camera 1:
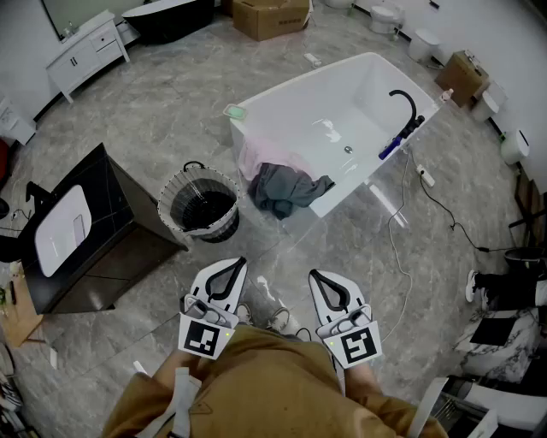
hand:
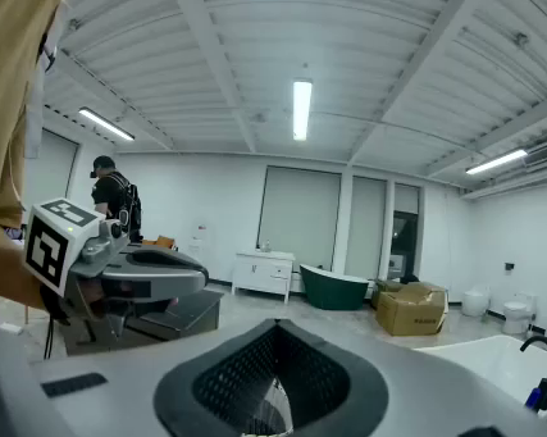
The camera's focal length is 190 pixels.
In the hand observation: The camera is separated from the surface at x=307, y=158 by 371cm.
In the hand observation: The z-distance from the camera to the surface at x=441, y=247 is 341cm.
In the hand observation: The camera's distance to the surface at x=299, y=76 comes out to 192cm.
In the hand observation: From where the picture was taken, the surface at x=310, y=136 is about 324cm away.
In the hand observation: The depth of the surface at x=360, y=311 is 300cm.
